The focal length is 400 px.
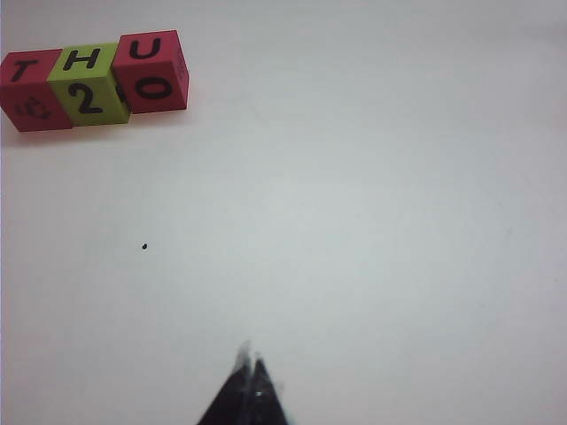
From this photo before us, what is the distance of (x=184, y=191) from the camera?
0.316 meters

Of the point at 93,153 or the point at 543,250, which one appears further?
the point at 93,153

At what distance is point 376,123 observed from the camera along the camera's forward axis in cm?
35.5

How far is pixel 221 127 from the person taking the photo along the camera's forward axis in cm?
36.0

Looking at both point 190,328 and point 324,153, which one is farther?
point 324,153

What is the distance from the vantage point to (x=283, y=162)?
0.330 metres

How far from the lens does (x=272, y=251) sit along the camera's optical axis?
27.9 cm

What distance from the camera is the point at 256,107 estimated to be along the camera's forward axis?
1.234 feet

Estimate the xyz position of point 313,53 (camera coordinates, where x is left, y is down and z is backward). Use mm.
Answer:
(-26, -167, -427)

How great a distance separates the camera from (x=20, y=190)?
1.061ft

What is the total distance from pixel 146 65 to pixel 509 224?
30.8 cm

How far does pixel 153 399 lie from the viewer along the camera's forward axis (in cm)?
22.3

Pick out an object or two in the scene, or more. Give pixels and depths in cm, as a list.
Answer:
- table (372, 222): 28.9 cm

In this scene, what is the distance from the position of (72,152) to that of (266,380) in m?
0.257

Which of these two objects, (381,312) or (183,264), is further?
(183,264)

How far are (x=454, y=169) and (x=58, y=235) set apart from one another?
303 mm

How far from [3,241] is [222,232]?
160 mm

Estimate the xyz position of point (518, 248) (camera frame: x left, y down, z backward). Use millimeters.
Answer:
(-154, 25, -272)
